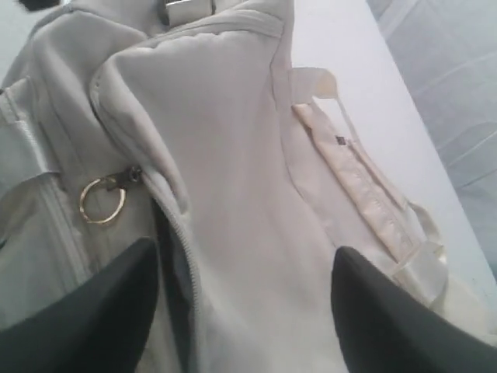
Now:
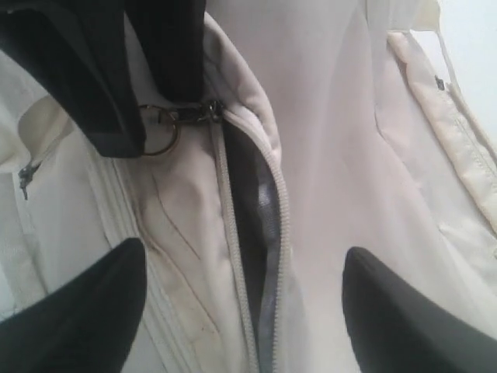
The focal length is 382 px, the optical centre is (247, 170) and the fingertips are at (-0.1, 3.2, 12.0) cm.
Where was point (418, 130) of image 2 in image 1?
[325, 179]
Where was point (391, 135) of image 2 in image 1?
[302, 186]
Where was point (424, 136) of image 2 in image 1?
[330, 184]
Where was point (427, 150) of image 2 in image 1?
[334, 195]
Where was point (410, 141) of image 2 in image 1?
[318, 189]
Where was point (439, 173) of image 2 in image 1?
[346, 212]
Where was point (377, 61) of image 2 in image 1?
[285, 129]
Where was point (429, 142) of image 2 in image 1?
[335, 188]
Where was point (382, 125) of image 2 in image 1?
[294, 179]
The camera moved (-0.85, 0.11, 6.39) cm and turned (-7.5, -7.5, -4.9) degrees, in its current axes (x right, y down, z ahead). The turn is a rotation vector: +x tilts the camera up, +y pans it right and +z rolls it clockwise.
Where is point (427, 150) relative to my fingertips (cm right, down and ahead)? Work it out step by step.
Match in image 1: (334, 195)
Lens distortion: small
Without the rotation = (334, 195) rotated by (7.5, 7.5, 4.9) degrees = (388, 155)
Shift in x = 388 − 427 = -39 px
Pixels from centre = 388 − 247 = 141 px
Depth = (focal length × move right − pixels from centre × move ahead) / shift = (382 × (-0.85) − 141 × 6.39) / (-39) = (-324.7 − 900.99) / (-39) = -1225.69 / (-39) = 31.4 cm
Right of the camera ≈ 14.7 cm
Down from the camera ≈ -1.6 cm
Offset = (right, down, depth) − fingertips = (14.7, -1.6, 31.4) − (-0.1, 3.2, 12.0) = (14.8, -4.8, 19.4) cm
If I closed now, would that point be between the fingertips? no
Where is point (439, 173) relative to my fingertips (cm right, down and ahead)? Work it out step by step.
Match in image 1: (346, 212)
Lens distortion: small
Without the rotation = (346, 212) rotated by (7.5, 7.5, 4.9) degrees = (399, 173)
Shift in x = 399 − 439 = -40 px
Pixels from centre = 399 − 247 = 152 px
Depth = (focal length × move right − pixels from centre × move ahead) / shift = (382 × (-0.85) − 152 × 6.39) / (-40) = (-324.7 − 971.28) / (-40) = -1295.98 / (-40) = 32.4 cm
Right of the camera = (x − centre x) × depth / focal length = (439 − 247) × 32.4 / 382 = 16.3 cm
Down from the camera = (y − centre y) × depth / focal length = (173 − 170) × 32.4 / 382 = 0.3 cm
Offset = (right, down, depth) − fingertips = (16.3, 0.3, 32.4) − (-0.1, 3.2, 12.0) = (16.4, -2.9, 20.4) cm
If I closed now, would that point be between the fingertips? no
